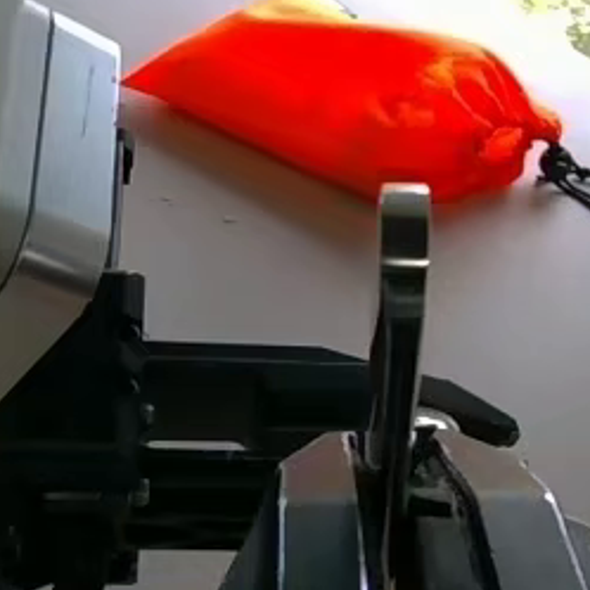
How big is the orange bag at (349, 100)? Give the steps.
True size ≈ 18.4 cm
Endpoints: (169, 49), (527, 151)
Size in the image = √((527 − 169)² + (151 − 49)²) = 372 px
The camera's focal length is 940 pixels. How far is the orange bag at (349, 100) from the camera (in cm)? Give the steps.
Distance = focal length × true size / size in the image = 940 × 18.4 / 372 = 46.5 cm
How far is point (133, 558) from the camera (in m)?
0.177
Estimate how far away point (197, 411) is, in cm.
17.0
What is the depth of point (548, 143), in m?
0.518
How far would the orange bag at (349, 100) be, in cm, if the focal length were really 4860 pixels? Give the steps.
Distance = focal length × true size / size in the image = 4860 × 18.4 / 372 = 240.4 cm
